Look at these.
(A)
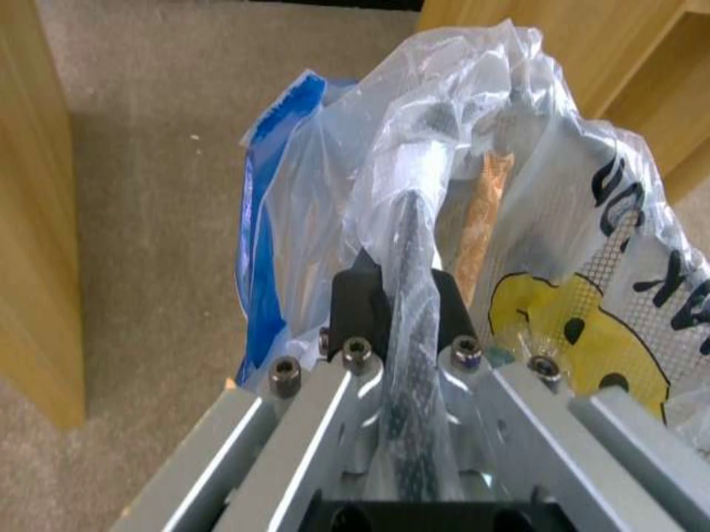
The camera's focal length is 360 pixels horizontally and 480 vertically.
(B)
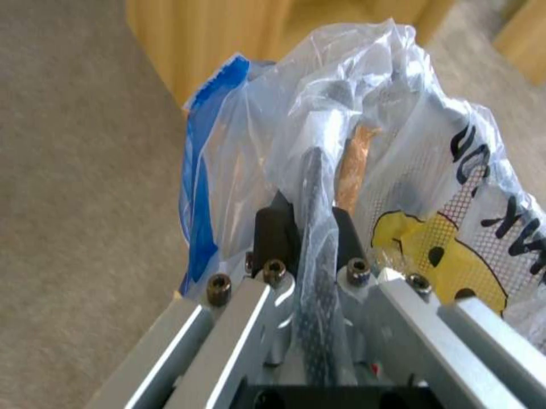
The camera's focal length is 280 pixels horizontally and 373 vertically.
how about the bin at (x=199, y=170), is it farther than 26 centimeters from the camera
nope

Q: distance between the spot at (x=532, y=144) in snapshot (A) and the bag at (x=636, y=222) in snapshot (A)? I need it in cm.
7.2 centimeters

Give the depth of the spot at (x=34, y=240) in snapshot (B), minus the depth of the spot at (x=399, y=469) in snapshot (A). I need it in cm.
31.7 centimeters

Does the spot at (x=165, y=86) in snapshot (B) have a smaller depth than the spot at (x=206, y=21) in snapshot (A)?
yep

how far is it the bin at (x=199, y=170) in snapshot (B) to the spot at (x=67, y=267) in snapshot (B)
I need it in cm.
37.0 centimeters

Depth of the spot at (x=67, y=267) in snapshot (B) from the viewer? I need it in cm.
40.5 centimeters

